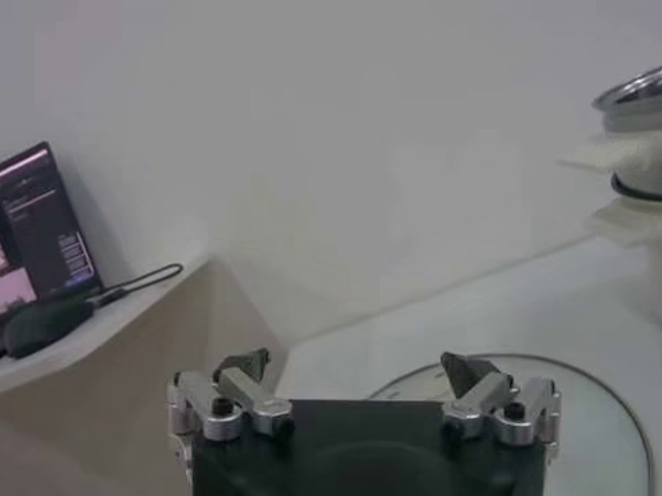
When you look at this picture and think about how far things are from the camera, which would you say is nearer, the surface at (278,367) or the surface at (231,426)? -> the surface at (231,426)
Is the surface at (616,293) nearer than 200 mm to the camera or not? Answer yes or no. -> no
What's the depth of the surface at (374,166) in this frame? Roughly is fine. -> 666 mm
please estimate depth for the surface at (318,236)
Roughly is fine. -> 708 mm
